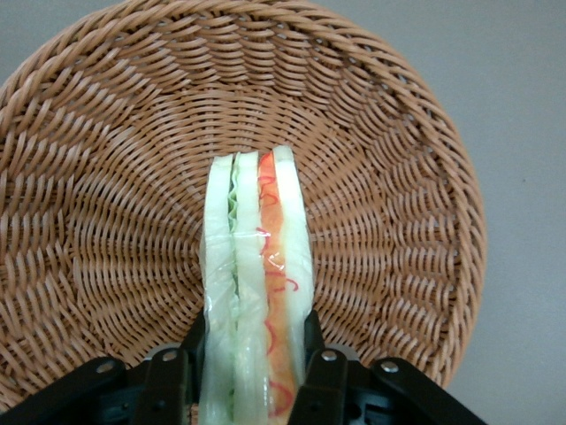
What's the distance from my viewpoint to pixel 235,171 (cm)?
17.9 cm
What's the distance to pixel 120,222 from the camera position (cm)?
22.3 cm
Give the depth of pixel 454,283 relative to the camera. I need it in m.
0.196 m
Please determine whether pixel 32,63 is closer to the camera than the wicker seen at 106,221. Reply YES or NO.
YES
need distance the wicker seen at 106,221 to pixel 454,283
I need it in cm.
21.8 cm
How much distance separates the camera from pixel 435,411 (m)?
0.089 m
